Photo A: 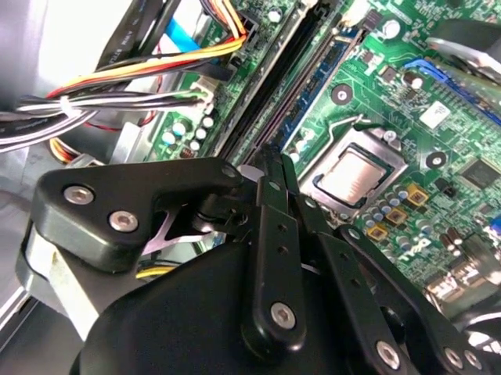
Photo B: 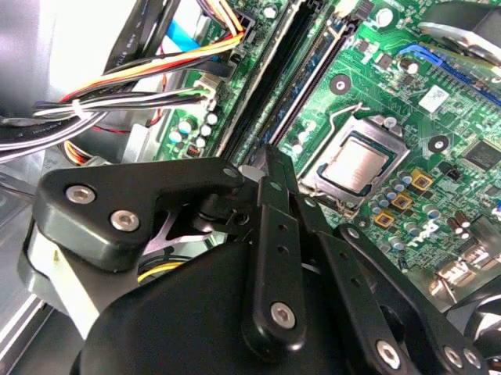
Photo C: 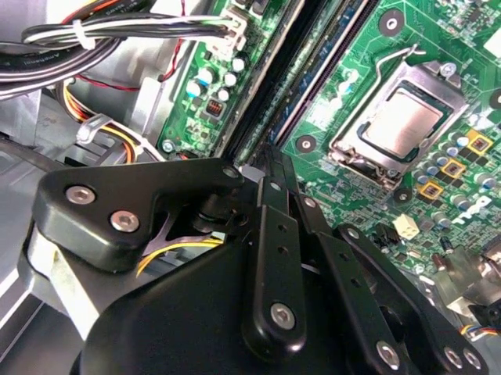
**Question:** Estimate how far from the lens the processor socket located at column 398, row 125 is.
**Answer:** 6.7 inches

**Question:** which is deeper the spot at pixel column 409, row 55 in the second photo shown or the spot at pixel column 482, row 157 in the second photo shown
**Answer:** the spot at pixel column 482, row 157 in the second photo shown

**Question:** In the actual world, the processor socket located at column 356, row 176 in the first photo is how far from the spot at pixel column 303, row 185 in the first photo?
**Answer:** 1.3 inches

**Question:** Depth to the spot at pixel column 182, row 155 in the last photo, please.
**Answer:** 7.8 inches

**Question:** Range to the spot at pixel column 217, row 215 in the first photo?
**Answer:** 4.3 inches

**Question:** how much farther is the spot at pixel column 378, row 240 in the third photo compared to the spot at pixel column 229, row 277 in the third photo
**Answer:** 5.5 inches

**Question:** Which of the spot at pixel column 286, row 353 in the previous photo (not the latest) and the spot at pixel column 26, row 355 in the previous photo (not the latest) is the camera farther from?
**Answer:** the spot at pixel column 26, row 355 in the previous photo (not the latest)

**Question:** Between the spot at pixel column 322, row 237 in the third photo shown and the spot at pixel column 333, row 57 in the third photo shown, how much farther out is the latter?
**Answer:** 2.2 inches

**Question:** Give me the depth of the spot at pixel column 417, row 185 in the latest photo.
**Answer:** 7.6 inches

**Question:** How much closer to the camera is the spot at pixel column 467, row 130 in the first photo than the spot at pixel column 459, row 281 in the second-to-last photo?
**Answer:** 2.6 inches

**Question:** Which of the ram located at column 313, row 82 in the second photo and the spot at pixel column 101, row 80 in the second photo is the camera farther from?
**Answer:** the ram located at column 313, row 82 in the second photo

